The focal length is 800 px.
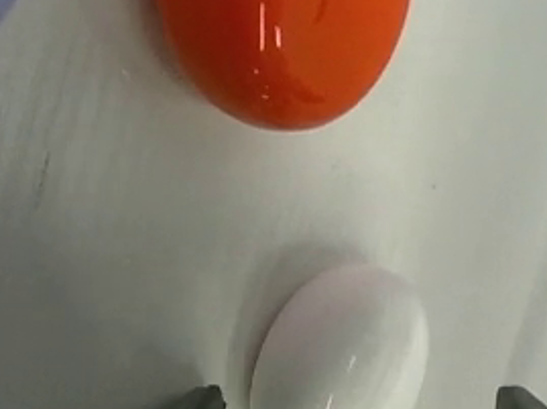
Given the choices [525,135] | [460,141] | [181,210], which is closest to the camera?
[181,210]

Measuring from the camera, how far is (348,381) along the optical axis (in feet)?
0.461

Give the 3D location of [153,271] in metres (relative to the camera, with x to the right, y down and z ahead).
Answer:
(-0.019, 0.011, 0.128)

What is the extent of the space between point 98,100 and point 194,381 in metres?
0.055

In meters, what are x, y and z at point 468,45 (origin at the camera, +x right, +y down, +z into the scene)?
(0.047, -0.038, 0.193)

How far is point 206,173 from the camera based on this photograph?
0.133m

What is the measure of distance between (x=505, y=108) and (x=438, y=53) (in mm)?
46

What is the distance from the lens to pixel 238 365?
15.2 centimetres

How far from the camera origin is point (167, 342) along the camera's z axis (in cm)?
13.5

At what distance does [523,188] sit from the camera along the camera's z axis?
0.802 feet

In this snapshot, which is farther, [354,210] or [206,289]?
[354,210]

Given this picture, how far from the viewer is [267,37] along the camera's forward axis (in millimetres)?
110

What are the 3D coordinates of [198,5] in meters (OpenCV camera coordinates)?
(-0.009, -0.025, 0.108)

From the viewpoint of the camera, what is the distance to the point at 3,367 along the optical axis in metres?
0.110

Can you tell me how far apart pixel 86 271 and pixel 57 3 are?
3.7 centimetres

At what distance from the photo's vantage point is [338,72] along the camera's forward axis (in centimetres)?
12.2

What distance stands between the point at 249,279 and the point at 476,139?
0.091 metres

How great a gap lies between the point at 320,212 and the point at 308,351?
30 millimetres

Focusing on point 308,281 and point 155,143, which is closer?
point 155,143

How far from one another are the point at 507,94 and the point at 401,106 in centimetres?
5.7

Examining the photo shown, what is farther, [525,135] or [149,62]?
[525,135]

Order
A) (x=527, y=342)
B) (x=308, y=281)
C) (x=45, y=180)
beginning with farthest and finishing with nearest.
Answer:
(x=527, y=342)
(x=308, y=281)
(x=45, y=180)

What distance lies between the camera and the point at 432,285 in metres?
0.211
